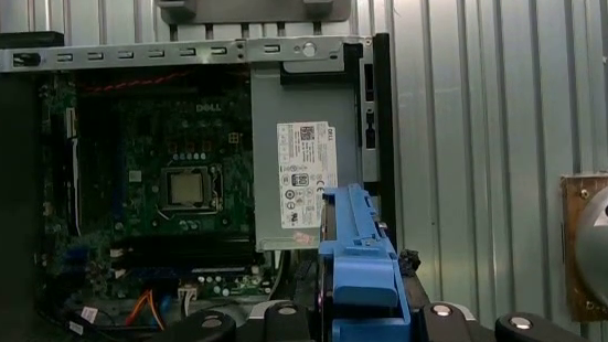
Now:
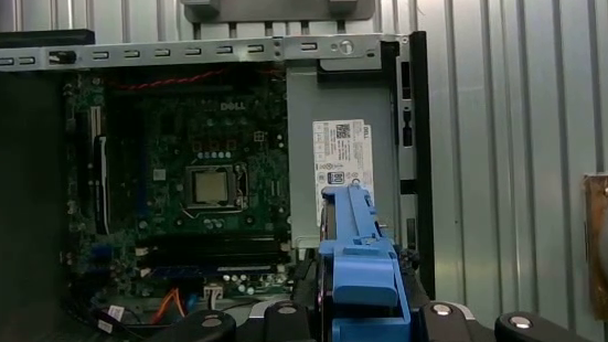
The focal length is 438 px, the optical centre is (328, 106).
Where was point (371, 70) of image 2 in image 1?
[334, 72]
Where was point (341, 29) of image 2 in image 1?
[317, 30]
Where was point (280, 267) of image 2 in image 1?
[255, 269]
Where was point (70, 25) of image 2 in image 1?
[46, 27]
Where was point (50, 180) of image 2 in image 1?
[24, 181]
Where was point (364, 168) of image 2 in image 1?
[328, 170]
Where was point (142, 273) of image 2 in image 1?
[117, 274]
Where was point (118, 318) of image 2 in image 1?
[91, 319]
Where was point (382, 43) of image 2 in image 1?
[345, 45]
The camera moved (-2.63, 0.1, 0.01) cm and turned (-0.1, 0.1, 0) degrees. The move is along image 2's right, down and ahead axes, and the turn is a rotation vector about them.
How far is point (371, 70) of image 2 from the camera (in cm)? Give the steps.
Same point in image 1: (334, 72)
Lens distortion: small
With the camera's turn undone = (334, 72) rotated by (0.1, -0.1, 0) degrees = (333, 71)
Shift in x = 333 - 371 = -38 px
Pixels from centre = 333 - 328 = 5 px
Depth = (focal length · move right - pixels from centre · move ahead) / shift = (438 · (-2.63) - 5 · 0.01) / (-38) = (-1151.94 - 0.05) / (-38) = -1151.99 / (-38) = 30.3 cm
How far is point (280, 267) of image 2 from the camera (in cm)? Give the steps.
Same point in image 1: (255, 269)
Lens distortion: small
With the camera's turn undone = (255, 269) rotated by (0.1, -0.1, 0) degrees = (254, 268)
Shift in x = 254 - 280 = -26 px
Pixels from centre = 254 - 328 = -74 px
Depth = (focal length · move right - pixels from centre · move ahead) / shift = (438 · (-2.63) - (-74) · 0.01) / (-26) = (-1151.94 - (-0.74)) / (-26) = -1151.2 / (-26) = 44.3 cm
